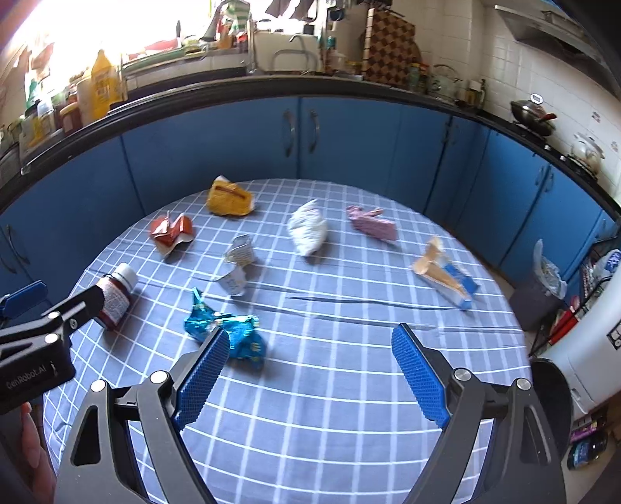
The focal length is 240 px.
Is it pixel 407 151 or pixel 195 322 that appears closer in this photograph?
pixel 195 322

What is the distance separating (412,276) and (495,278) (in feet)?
4.214

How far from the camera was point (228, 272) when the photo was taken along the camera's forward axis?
8.31 inches

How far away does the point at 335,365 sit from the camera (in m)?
0.185

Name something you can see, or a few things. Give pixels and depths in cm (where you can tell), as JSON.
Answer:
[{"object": "silver wrapper", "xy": [236, 267], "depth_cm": 21.7}, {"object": "blue checked cloth", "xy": [349, 387], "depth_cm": 17.1}, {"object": "white appliance", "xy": [590, 349]}, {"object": "teal foil wrapper", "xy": [229, 329]}, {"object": "white crumpled bag", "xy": [309, 228], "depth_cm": 27.1}, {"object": "grey bin", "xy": [539, 294]}]

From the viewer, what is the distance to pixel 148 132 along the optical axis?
31.0 cm

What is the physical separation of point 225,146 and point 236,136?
3.2cm

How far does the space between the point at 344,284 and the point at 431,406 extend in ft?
0.605

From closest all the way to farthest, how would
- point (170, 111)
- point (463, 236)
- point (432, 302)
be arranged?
point (432, 302) → point (170, 111) → point (463, 236)

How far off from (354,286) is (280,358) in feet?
0.352

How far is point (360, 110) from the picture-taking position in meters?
0.532

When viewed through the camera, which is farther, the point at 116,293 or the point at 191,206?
the point at 191,206

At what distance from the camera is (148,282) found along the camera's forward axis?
23.1 cm

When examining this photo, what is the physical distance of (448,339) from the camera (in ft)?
0.658

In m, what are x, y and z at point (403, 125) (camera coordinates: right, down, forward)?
(0.306, -0.452, 0.648)

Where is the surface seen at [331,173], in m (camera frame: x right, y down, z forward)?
(0.057, -0.249, 0.626)

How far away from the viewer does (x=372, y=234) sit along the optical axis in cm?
30.2

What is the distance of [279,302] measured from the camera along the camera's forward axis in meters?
0.227
